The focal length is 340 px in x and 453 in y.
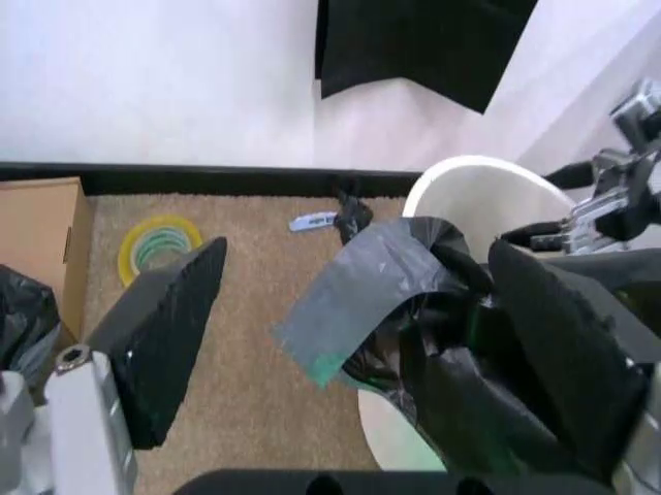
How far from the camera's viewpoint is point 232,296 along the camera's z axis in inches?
21.64

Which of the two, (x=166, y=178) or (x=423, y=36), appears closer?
(x=423, y=36)

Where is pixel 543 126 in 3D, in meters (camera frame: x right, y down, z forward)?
(0.441, -0.190, 0.680)

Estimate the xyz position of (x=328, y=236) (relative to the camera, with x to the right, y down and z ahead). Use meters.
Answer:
(0.001, -0.019, 0.645)

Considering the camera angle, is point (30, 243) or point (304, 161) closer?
point (30, 243)

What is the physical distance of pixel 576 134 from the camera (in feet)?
2.333

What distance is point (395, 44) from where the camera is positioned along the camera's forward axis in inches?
19.48

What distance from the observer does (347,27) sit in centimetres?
44.3

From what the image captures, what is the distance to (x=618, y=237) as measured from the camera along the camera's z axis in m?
0.322

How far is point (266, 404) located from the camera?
479 mm

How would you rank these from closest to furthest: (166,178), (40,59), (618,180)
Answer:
1. (618,180)
2. (40,59)
3. (166,178)

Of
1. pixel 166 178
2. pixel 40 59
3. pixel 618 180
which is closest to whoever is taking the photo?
pixel 618 180

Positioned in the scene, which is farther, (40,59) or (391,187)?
(391,187)

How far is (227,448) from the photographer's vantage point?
445mm

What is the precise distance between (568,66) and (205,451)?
761 mm

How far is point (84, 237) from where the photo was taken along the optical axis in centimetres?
52.5

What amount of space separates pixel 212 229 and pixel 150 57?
8.84 inches

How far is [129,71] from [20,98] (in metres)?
0.158

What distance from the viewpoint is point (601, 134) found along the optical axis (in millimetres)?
708

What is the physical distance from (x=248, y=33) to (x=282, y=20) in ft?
0.165

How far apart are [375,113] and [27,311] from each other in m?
0.536

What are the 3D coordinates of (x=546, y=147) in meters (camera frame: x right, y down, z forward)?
(0.473, -0.165, 0.720)

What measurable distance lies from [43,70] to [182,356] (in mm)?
546
